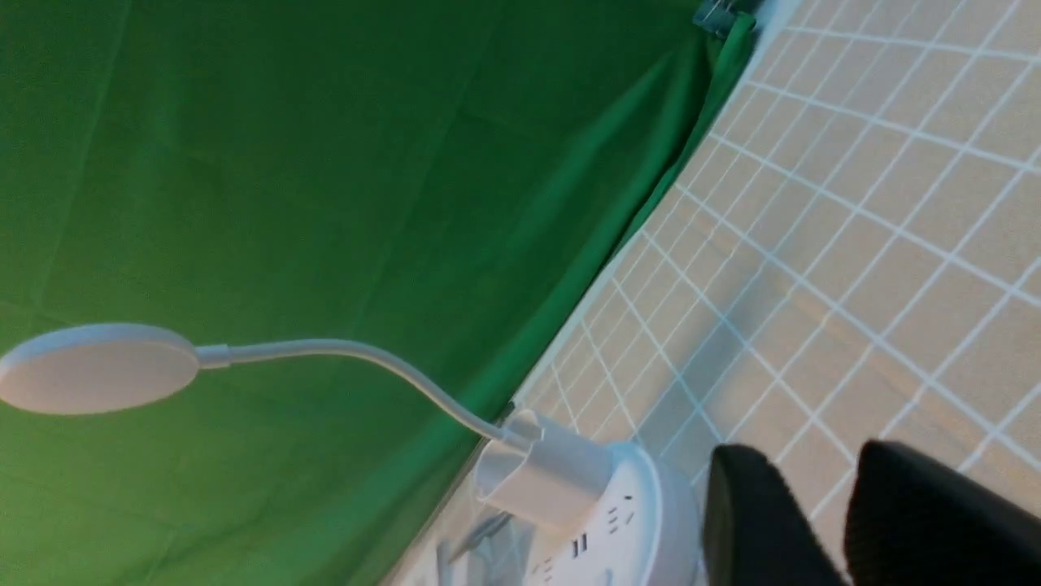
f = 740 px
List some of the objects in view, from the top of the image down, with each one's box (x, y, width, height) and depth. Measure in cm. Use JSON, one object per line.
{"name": "green cloth", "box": [0, 0, 751, 586], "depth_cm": 61.6}
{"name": "white desk lamp", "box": [0, 324, 697, 262], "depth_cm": 41.5}

